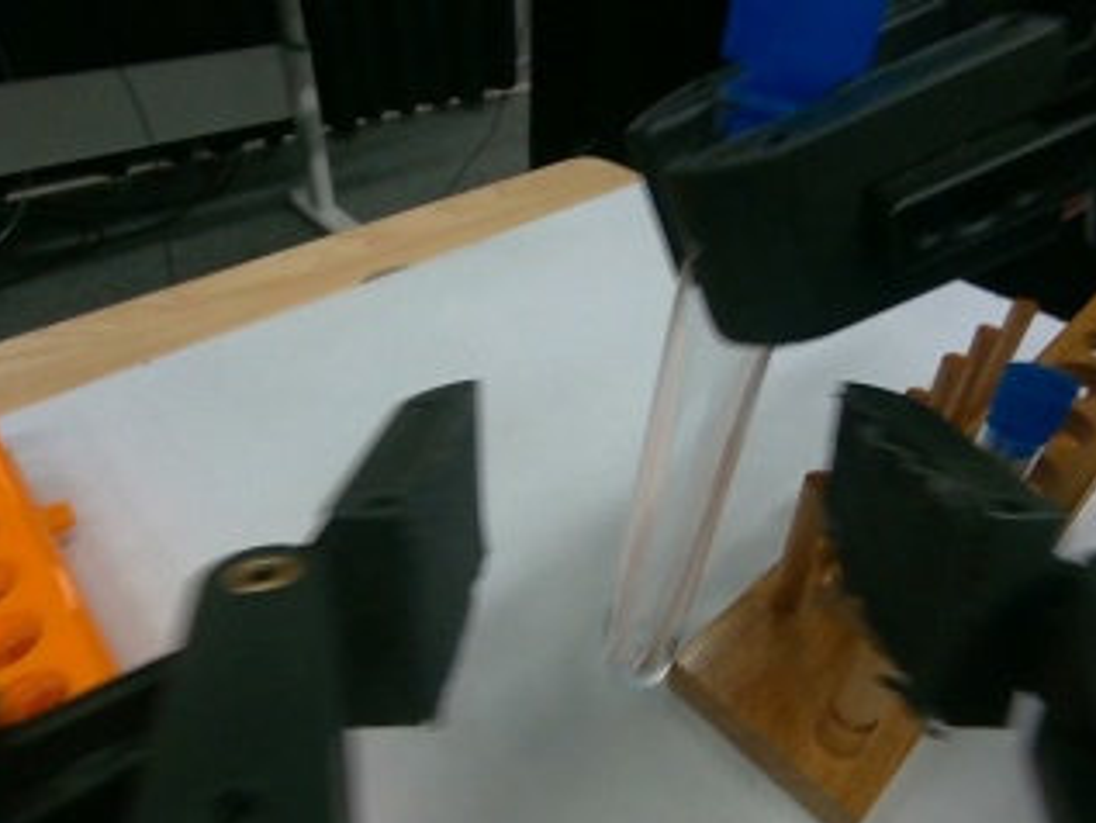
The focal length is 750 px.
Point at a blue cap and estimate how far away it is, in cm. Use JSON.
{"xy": [1038, 389], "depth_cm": 16.9}
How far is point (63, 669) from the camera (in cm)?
18.5
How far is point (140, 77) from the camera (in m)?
1.43
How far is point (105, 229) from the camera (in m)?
1.71
